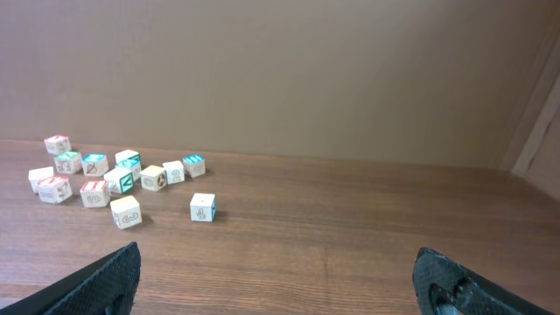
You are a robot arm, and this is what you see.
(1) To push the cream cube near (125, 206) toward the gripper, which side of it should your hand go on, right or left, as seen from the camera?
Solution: Left
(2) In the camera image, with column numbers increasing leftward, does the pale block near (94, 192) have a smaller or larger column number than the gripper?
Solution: Larger
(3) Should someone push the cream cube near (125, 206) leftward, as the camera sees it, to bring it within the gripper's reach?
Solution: No
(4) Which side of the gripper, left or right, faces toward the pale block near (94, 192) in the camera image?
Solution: Left
